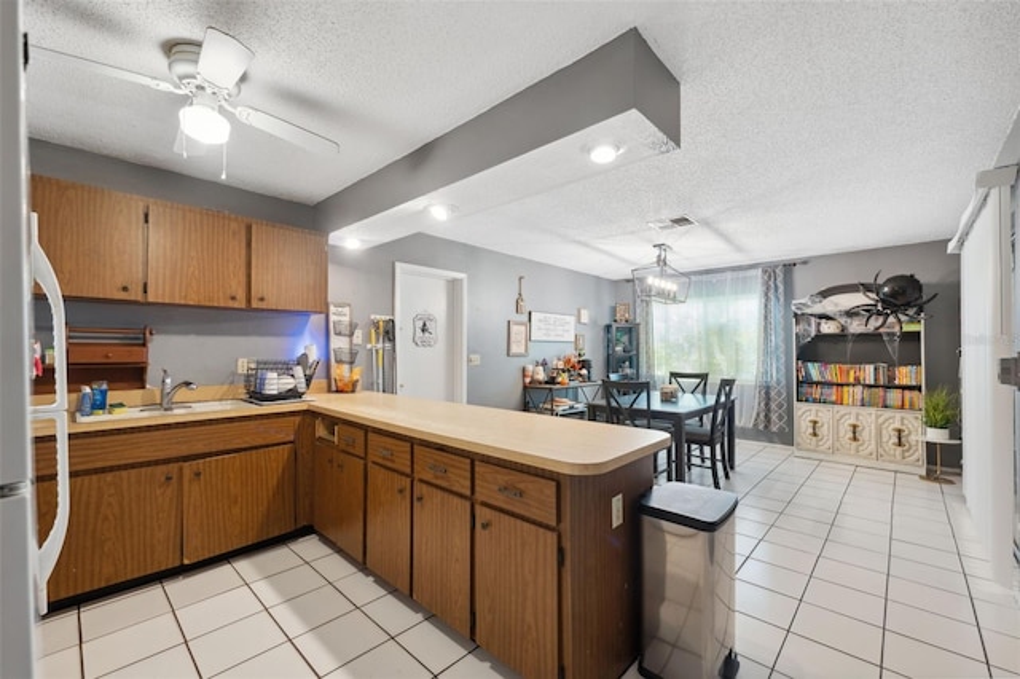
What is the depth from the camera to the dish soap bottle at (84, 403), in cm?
240.4
